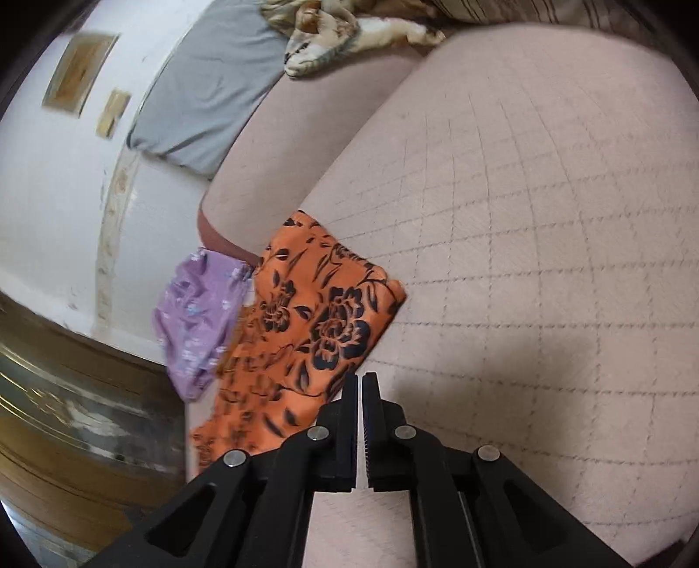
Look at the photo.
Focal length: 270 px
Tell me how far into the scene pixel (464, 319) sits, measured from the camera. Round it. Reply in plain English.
Pixel (464, 319) lies at roughly 18 centimetres from the camera.
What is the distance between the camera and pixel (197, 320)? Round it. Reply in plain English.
The camera depth at pixel (197, 320) is 59 centimetres.
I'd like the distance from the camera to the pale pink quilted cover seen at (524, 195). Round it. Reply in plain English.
The photo places the pale pink quilted cover seen at (524, 195) at a depth of 16 centimetres.
